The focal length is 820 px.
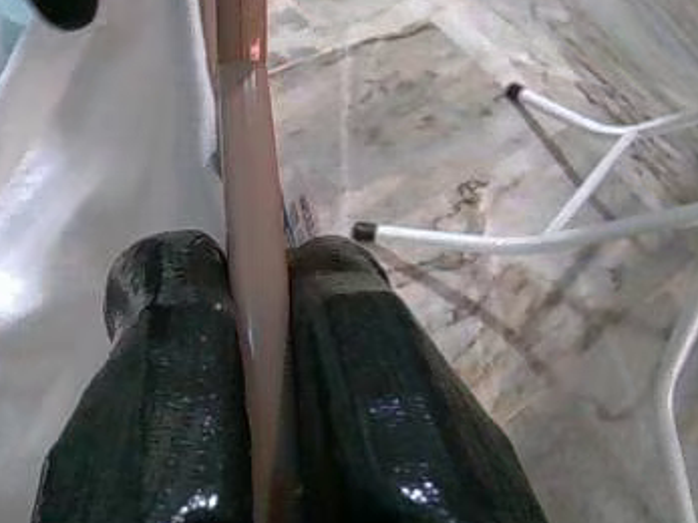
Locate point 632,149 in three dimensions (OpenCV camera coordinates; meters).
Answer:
(0.491, -0.197, 1.521)

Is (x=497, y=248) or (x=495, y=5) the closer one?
(x=497, y=248)

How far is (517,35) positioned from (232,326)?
1.580 metres

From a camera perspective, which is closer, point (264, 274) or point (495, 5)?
point (264, 274)

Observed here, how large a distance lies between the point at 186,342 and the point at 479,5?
1596 millimetres

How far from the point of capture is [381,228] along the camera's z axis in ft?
3.704

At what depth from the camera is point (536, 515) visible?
6.3 cm

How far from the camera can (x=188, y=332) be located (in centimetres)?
6.7

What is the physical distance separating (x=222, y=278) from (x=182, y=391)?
0.018m

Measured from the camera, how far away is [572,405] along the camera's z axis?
1150mm

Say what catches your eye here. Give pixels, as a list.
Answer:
- pink bar (242,23)

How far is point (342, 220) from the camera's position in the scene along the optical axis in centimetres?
115.5

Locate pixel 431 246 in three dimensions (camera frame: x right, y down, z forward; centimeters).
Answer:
(10.6, -2.1, 112.4)

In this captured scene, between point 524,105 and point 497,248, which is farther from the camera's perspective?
point 524,105

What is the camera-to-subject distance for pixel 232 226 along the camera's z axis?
0.082 meters

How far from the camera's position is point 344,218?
3.802 feet

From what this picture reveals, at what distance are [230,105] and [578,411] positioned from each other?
1.126 metres

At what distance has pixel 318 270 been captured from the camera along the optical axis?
3.16 inches
